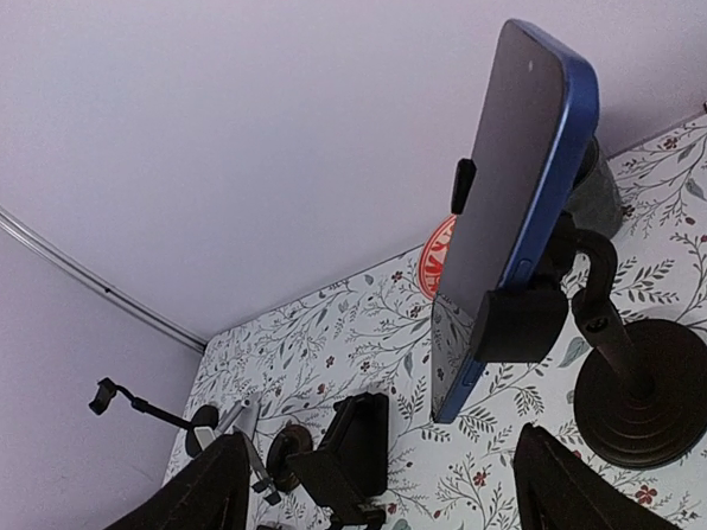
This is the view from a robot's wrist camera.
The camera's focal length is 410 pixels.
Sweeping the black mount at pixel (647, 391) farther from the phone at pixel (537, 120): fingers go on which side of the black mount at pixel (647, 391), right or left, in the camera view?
Left.
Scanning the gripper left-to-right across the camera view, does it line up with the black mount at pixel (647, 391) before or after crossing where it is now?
After.
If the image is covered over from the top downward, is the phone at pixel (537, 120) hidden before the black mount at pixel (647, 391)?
Yes.
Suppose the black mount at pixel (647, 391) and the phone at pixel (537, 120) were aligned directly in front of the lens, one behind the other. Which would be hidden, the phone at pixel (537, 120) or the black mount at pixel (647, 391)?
The black mount.
